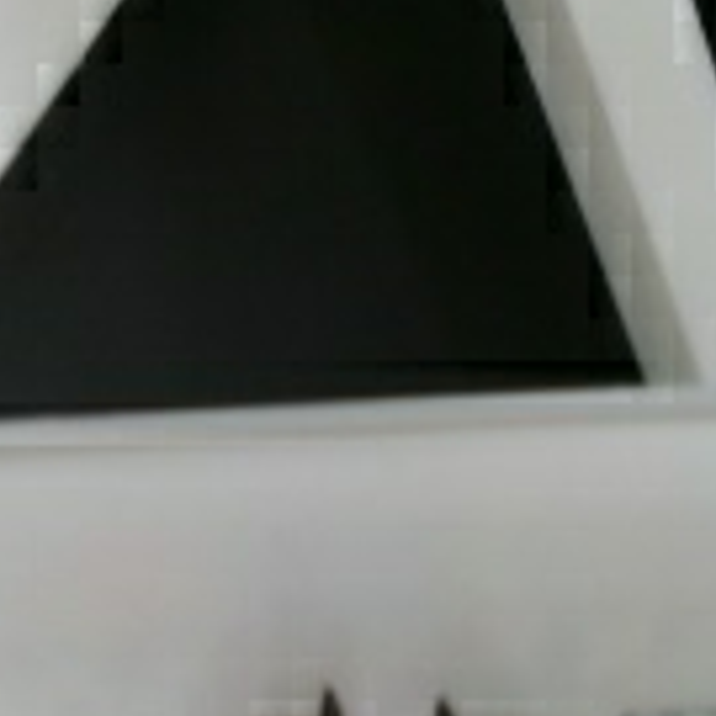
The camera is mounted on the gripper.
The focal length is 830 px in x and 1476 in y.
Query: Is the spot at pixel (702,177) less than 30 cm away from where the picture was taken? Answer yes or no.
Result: yes
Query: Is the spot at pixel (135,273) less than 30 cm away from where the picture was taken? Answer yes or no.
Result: yes
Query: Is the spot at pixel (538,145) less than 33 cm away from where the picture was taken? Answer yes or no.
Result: yes
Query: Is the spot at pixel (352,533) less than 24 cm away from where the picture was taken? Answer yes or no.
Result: yes
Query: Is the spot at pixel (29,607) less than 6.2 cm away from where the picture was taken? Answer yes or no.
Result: no
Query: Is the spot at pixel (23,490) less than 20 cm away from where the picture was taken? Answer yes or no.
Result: yes
